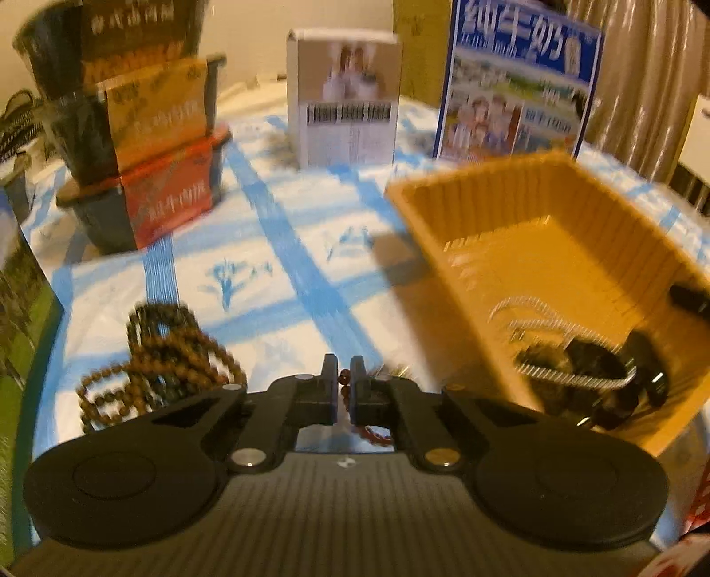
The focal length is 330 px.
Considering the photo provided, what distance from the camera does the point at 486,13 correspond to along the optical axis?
1.001 ft

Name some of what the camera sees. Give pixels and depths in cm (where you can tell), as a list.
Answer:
- yellow tray (532, 208): 29.8 cm
- pale pearl chain (534, 323)
- blue milk carton (519, 84): 35.7 cm
- small white box (346, 97): 36.5 cm

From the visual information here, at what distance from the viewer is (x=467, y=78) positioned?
0.38 meters

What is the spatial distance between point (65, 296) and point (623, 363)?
17.91 inches

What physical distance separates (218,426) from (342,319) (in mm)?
167

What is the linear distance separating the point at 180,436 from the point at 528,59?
0.52m

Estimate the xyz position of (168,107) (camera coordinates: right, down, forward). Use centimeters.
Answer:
(-16.0, -15.7, 23.6)

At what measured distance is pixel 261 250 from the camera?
29.1cm

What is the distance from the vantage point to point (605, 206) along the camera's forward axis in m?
0.23

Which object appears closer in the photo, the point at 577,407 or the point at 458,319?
the point at 577,407

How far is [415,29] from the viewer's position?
0.71m

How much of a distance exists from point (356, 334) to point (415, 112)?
0.68m

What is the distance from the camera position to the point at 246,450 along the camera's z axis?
0.06 metres

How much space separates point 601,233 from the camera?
0.24m

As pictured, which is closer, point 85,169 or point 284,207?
point 85,169

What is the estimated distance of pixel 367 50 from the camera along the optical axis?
1.076ft

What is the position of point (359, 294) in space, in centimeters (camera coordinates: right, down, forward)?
(1.0, 1.0, 25.5)
